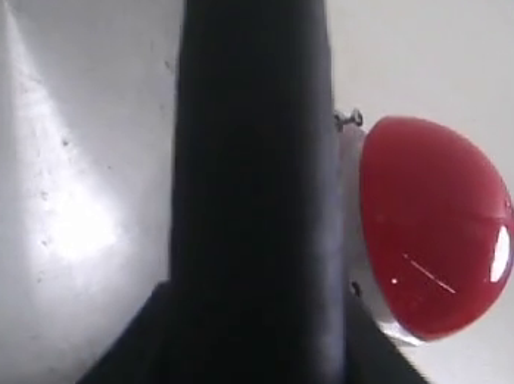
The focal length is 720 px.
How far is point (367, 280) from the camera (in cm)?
26.4
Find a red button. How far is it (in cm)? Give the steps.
Position in the image: (436, 208)
Edge pixels: (421, 119), (457, 330)
Size in pixels = √((457 - 421)² + (330 - 119)²) = 214 px
Physical size ≈ 8.3 cm
Distance = focal length · physical size / size in pixels = 720 · 8.3 / 214 = 27.9 cm
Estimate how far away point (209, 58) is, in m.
0.080
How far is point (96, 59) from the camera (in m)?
0.212
